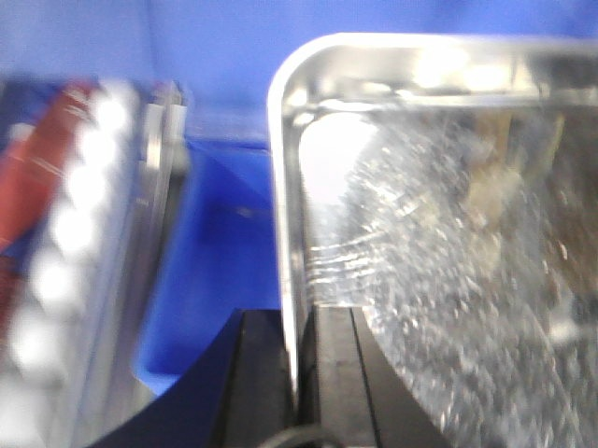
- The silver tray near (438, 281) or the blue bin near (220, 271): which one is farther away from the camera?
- the blue bin
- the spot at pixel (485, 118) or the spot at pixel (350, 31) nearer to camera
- the spot at pixel (485, 118)
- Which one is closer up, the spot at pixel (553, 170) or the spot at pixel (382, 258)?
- the spot at pixel (382, 258)
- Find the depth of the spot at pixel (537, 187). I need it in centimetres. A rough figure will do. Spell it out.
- eighteen centimetres
